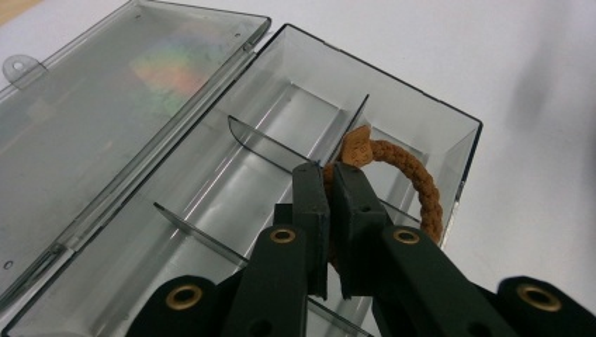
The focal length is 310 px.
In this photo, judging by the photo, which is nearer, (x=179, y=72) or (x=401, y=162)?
(x=401, y=162)

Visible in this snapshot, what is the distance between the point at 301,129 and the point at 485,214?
125 millimetres

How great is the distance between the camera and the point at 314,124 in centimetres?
19.7

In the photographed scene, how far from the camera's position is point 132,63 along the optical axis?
0.193m

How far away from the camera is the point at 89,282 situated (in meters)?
0.127

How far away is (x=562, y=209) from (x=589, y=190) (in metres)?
0.030

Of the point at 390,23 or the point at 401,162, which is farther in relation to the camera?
the point at 390,23

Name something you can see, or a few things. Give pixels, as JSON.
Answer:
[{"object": "clear grey plastic organizer box", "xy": [450, 120]}, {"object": "orange-brown braided ring", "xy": [413, 174]}]

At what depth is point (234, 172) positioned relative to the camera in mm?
176

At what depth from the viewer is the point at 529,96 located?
0.234 metres

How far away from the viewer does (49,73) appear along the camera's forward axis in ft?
0.614

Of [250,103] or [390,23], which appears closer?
[250,103]

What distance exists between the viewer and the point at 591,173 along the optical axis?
20.9cm

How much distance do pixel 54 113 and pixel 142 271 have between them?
109mm

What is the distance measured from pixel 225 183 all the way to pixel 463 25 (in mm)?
244

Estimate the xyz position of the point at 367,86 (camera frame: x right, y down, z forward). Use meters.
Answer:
(0.041, -0.047, 0.176)

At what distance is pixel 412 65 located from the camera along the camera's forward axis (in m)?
0.233

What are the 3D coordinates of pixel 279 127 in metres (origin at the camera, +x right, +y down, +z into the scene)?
(-0.011, -0.026, 0.194)
